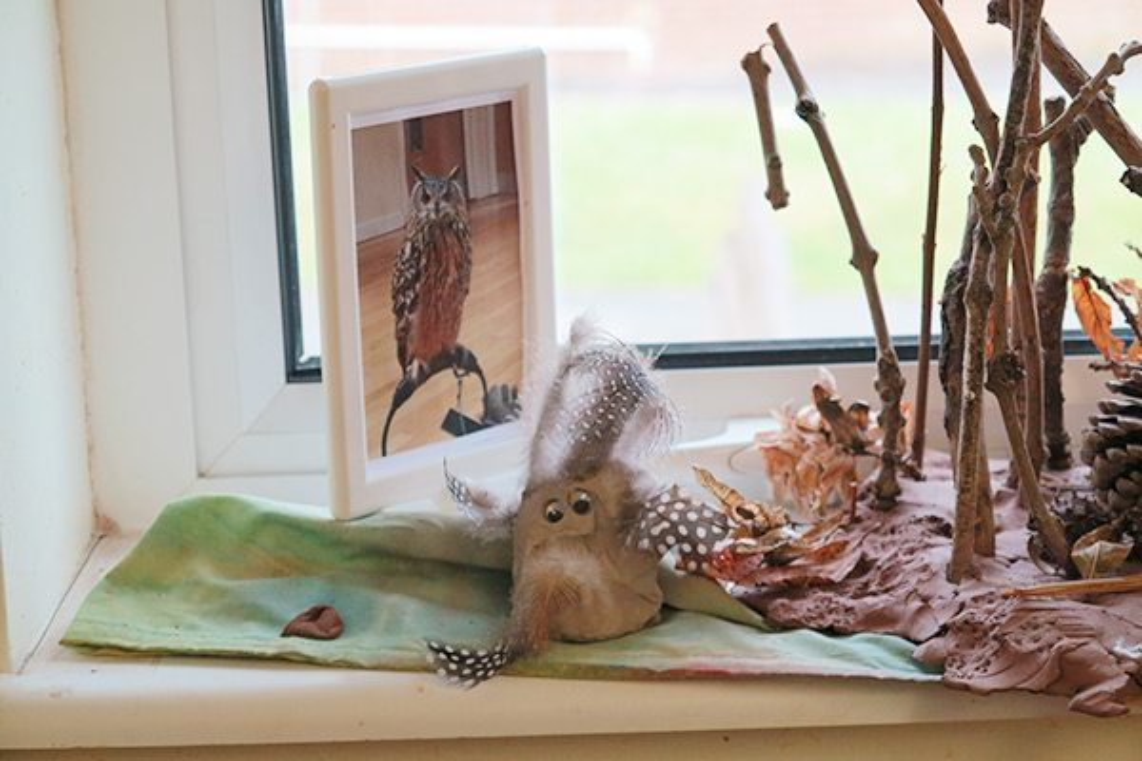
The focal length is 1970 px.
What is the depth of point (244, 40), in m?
0.90
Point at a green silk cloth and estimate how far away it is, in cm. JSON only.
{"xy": [413, 602], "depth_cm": 81.1}
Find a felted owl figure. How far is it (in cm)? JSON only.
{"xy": [585, 510], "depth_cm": 77.5}
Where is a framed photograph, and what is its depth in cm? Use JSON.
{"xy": [429, 267], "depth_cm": 83.4}
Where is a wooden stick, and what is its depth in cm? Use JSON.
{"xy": [868, 280], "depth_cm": 82.8}
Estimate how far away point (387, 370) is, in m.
0.82
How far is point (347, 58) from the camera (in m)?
0.93
